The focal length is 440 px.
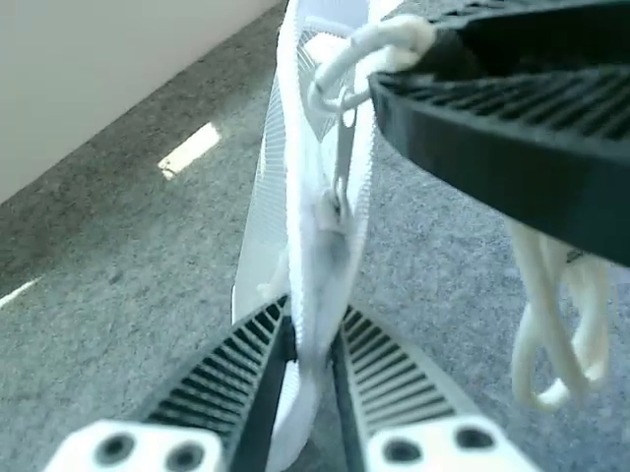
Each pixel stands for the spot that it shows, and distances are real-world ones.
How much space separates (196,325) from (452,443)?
0.248m

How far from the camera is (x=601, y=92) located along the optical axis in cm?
6.6

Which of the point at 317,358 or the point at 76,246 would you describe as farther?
the point at 76,246

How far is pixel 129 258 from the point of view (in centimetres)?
33.8

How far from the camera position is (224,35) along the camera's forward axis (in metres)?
0.498

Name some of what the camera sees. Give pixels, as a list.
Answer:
- pouch [313, 246]
- metal slider [340, 157]
- zip cord [374, 44]

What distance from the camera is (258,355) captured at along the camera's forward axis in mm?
99

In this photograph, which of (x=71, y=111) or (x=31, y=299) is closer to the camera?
(x=31, y=299)

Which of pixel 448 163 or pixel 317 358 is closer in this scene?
pixel 448 163

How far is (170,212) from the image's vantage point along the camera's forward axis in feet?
1.172

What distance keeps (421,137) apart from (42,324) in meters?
0.330

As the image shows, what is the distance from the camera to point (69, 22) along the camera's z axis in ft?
1.272

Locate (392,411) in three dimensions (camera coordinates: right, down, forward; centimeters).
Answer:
(1.4, 3.2, 8.3)

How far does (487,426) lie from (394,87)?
0.212 ft

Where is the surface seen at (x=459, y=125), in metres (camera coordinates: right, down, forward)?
(0.022, -0.017, 0.069)

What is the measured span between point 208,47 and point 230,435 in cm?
49.5

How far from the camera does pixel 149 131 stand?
1.370 ft

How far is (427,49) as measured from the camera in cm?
9.5
